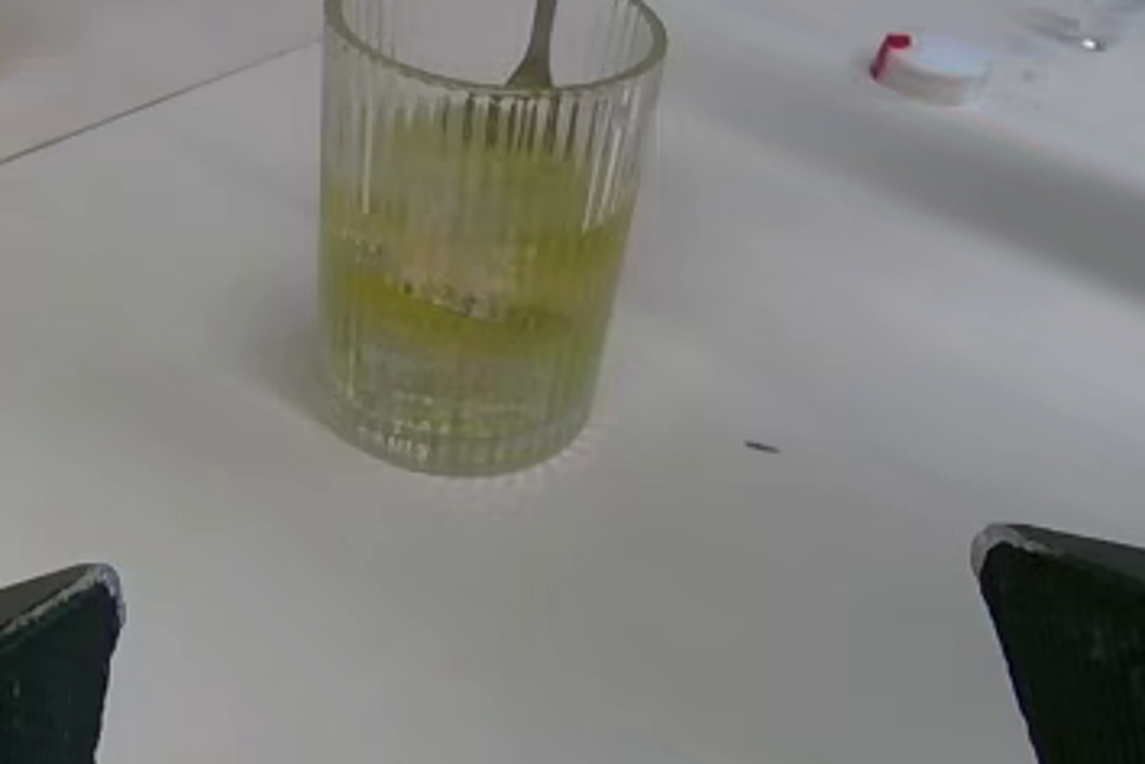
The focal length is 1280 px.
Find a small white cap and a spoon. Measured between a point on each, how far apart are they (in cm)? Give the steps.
Small white cap: pixel (939, 69), depth ≈ 43.9 cm
Spoon: pixel (538, 43), depth ≈ 27.4 cm
Gap across the image ≈ 15.9 cm
Depth gap = 43.9 - 27.4 = 16.5 cm
Total distance = √(gap across the image² + depth gap²) = √(15.9² + 16.5²) = 22.9 cm
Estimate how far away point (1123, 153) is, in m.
0.426
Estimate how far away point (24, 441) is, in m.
0.287
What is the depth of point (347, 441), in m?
0.290
